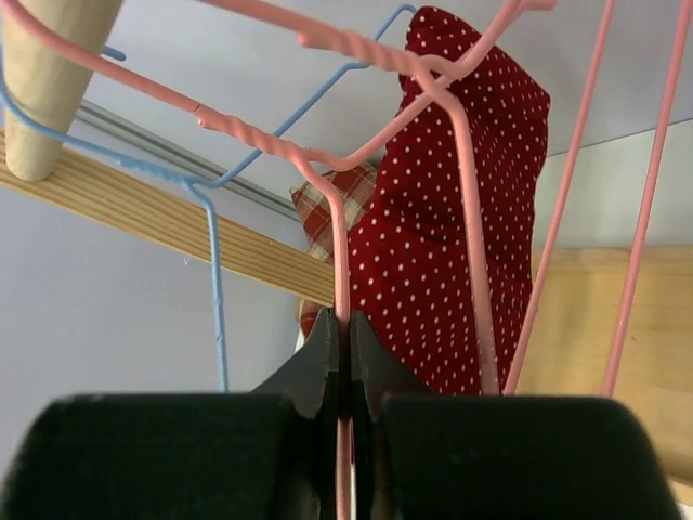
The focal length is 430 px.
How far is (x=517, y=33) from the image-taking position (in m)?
0.432

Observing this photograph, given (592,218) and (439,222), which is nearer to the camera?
(439,222)

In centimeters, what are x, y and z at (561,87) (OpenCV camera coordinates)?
(24.6, -20.7, 49.0)

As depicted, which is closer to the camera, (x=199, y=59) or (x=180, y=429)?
(x=180, y=429)

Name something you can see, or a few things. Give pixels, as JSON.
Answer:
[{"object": "pink hanger", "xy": [338, 260]}]

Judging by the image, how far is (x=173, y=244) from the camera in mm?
390

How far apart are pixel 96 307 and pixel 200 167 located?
1.093 ft

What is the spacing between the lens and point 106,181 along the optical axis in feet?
1.166

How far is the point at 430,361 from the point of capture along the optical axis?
0.984 feet

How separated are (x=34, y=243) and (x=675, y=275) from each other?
91.1 centimetres

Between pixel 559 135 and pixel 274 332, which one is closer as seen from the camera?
pixel 559 135

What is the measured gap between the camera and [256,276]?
444 millimetres

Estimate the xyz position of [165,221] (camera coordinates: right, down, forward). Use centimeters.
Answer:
(-16.9, -3.9, 38.5)

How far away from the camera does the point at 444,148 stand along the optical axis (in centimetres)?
29.7

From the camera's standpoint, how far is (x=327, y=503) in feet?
0.233

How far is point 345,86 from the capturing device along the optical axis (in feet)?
1.851

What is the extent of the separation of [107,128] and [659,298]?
880mm

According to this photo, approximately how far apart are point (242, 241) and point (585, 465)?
1.392 feet
